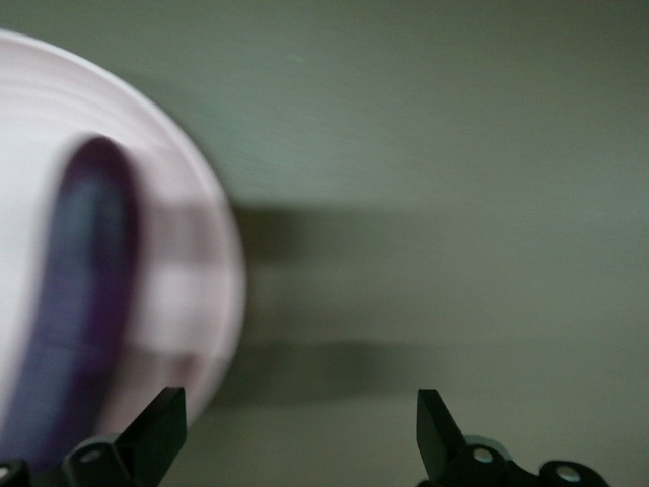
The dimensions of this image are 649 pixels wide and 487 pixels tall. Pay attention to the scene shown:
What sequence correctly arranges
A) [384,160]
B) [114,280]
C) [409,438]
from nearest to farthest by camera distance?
[114,280] → [384,160] → [409,438]

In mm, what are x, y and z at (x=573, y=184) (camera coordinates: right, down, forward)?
(146, -38, 231)

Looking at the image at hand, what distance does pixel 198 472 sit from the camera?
21.7cm

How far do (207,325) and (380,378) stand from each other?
104mm

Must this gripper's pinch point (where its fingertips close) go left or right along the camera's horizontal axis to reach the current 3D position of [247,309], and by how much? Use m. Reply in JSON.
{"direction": "left", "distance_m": 0.032}

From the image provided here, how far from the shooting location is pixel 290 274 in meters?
0.211

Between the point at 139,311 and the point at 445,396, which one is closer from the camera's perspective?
the point at 139,311

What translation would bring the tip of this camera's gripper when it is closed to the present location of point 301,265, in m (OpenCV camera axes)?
(-0.004, -0.053, 0.047)

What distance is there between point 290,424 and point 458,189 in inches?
6.43

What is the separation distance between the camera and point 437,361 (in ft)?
0.759

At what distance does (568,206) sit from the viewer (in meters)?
0.233

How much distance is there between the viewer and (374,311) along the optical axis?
0.221 meters

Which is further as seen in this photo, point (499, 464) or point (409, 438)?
point (409, 438)

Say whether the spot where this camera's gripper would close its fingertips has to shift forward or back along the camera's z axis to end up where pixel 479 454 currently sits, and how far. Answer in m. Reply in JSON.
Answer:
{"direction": "back", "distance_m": 0.060}

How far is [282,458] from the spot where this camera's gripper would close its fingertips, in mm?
84

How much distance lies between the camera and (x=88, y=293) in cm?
18.5

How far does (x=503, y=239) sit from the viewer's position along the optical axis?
22.8 cm

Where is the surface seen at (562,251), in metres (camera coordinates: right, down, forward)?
(0.142, 0.002, 0.236)

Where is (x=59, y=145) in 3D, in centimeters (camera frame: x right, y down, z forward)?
(-12.2, -4.6, 17.7)

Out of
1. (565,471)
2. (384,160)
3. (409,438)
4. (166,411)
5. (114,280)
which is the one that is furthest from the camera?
(409,438)

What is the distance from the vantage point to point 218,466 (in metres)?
0.218

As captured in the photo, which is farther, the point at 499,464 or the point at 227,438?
the point at 227,438

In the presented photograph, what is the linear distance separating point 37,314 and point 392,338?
180 mm

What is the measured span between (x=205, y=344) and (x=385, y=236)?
0.355 feet

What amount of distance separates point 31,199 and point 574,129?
0.287 metres

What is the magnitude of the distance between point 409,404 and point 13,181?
23.3 cm

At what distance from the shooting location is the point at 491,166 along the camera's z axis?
0.222 m
